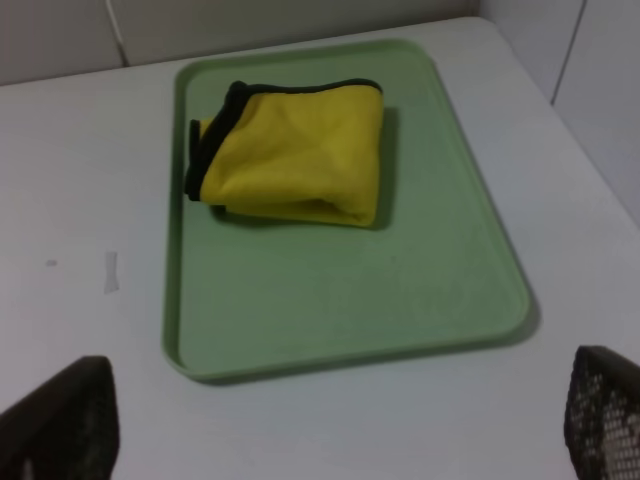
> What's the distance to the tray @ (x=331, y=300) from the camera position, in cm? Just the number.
44.8
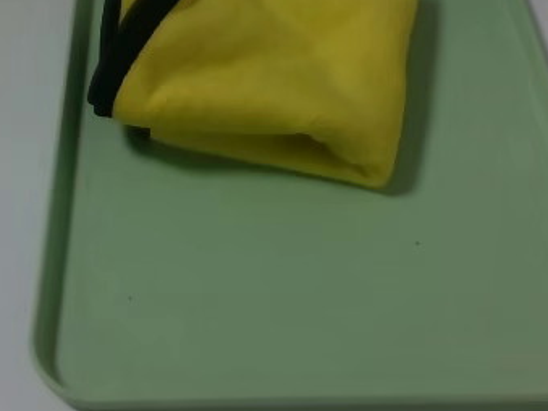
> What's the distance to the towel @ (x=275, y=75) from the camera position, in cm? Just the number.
49.2
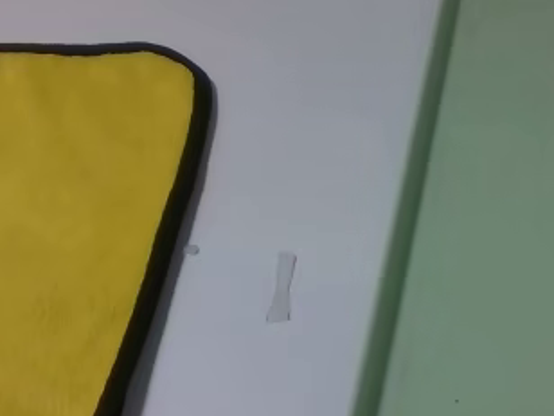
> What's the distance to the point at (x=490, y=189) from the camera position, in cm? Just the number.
51.9
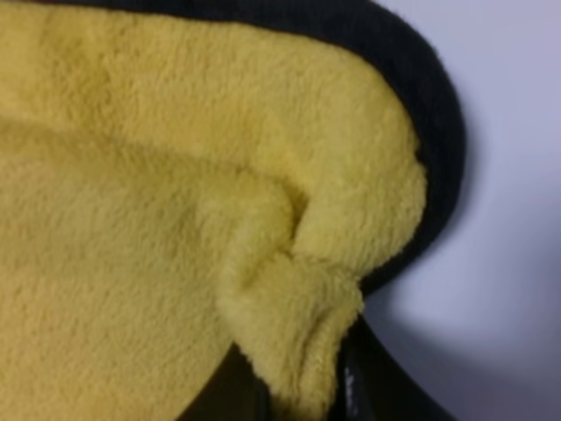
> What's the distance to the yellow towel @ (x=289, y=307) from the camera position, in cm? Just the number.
9.4
